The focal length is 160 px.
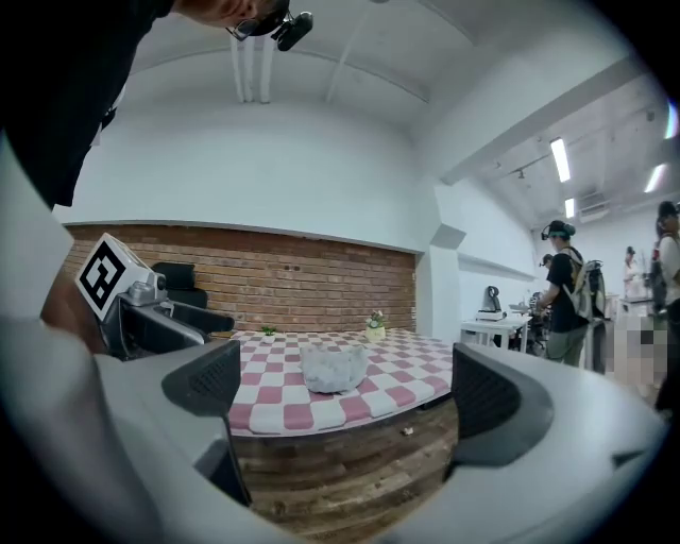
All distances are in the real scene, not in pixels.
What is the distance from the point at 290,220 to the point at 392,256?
2.967 feet

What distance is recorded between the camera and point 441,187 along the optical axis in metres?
1.267

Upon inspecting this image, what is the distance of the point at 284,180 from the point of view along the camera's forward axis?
1.027 metres

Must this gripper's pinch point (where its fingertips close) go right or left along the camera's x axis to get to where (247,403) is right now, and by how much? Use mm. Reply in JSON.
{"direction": "left", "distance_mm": 221}

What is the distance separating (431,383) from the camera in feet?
1.342

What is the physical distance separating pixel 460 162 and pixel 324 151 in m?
1.178

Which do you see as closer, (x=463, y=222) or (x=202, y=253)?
(x=202, y=253)

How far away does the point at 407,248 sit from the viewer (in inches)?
50.67

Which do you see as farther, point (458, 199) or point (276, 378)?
point (458, 199)

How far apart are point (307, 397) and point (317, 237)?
0.949 meters

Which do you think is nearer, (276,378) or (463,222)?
(276,378)

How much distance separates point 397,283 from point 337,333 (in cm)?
68.0

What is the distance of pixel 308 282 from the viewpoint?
1.124m

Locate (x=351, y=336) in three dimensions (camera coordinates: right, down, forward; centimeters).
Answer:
(6.8, 45.0, 102.3)

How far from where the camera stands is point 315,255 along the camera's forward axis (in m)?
1.168

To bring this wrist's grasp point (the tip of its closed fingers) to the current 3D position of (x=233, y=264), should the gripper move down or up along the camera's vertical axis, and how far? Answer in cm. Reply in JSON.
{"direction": "up", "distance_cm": 8.7}

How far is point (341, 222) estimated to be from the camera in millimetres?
1119

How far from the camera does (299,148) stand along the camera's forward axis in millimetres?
1099

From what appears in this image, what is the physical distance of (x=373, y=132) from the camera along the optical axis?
4.616 ft

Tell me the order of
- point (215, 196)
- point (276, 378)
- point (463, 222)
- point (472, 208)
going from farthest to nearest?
1. point (472, 208)
2. point (463, 222)
3. point (215, 196)
4. point (276, 378)

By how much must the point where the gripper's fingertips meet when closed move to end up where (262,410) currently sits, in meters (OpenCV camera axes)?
(-0.173, 0.274, 0.169)

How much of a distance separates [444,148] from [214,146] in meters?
2.023

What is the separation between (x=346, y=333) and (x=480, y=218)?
2.431 meters

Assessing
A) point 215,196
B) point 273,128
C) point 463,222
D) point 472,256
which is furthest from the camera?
point 472,256

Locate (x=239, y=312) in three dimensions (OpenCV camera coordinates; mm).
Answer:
(-673, 292, 944)

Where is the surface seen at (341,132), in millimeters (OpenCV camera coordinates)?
(6, -1315, 1267)

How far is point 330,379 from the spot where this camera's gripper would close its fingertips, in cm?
41.2
